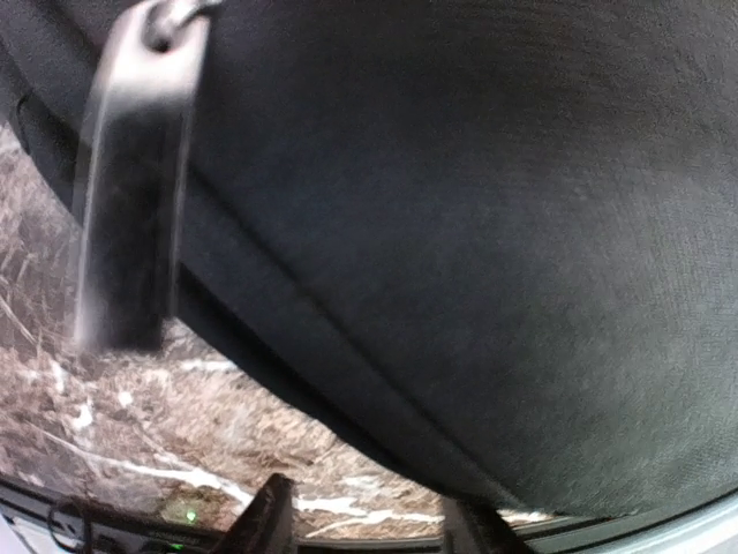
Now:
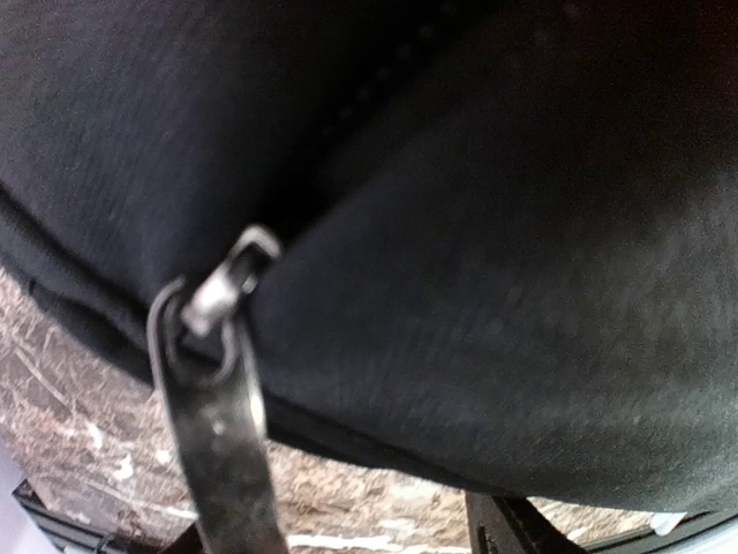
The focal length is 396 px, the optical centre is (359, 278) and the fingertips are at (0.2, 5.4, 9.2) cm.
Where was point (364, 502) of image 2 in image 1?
[329, 453]
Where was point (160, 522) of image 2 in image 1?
[116, 480]
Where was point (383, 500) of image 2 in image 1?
[348, 450]
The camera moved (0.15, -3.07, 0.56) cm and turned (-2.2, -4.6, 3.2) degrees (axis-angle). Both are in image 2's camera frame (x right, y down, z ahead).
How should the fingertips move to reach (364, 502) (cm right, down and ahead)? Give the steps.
Same point in image 1: (329, 453)
Lens distortion: too large to triangulate
Depth by eye ≈ 15.9 cm
Right of the camera ≈ 0.3 cm
Down from the camera ≈ 10.1 cm
Offset = (right, down, depth) − fingertips = (0.3, 10.1, 15.9) − (0.2, 5.4, 9.2) = (0.1, 4.7, 6.7) cm
Is that point where the fingertips would close? no
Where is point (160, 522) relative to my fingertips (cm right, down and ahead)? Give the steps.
Same point in image 1: (116, 480)
Lens distortion: too large to triangulate
Depth by eye ≈ 18.6 cm
Right of the camera ≈ -11.9 cm
Down from the camera ≈ 14.6 cm
Offset = (right, down, depth) − fingertips = (-11.9, 14.6, 18.6) − (0.2, 5.4, 9.2) = (-12.1, 9.2, 9.4) cm
Is that point where the fingertips would close? no
